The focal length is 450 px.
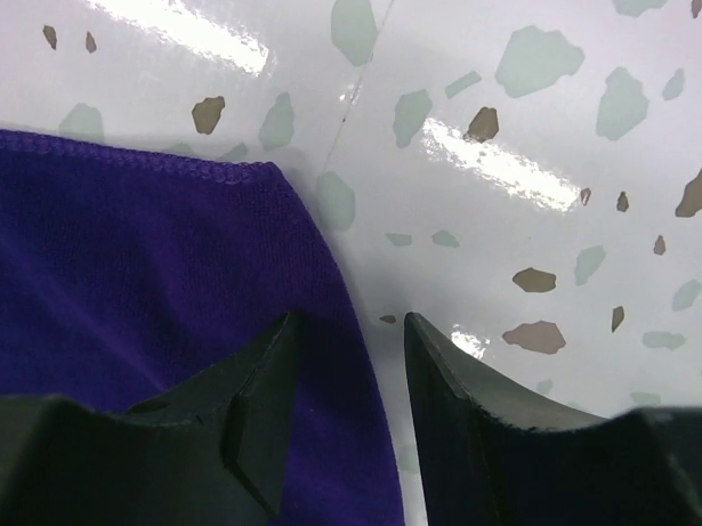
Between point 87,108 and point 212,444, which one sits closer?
point 212,444

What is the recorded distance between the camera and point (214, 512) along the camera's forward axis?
0.066 meters

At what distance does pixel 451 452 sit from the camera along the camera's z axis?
0.079 meters

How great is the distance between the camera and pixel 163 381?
0.160m

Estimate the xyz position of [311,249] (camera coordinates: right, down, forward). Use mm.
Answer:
(-13, -4, 144)

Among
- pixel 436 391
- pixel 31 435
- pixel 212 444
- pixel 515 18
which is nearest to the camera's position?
pixel 31 435

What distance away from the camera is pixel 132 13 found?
5.08 inches

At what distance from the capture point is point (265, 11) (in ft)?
0.418

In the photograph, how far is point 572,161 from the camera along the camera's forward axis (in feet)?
0.442

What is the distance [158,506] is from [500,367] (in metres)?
0.128

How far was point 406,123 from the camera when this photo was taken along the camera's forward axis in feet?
0.440

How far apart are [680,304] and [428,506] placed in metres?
0.109

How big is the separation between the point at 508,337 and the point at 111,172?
0.139m

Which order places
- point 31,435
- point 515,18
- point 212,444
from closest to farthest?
point 31,435 < point 212,444 < point 515,18

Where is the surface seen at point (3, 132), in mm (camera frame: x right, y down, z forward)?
(-107, -40, 138)

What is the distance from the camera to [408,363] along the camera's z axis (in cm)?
14.0

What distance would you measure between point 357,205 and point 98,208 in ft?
0.271

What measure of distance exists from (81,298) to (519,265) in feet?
0.481

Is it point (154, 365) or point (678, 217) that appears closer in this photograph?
point (678, 217)

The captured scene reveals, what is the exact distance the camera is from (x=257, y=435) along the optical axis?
0.086m

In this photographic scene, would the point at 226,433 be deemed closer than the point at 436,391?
Yes

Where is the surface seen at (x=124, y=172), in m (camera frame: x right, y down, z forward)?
(-0.070, -0.028, 0.139)
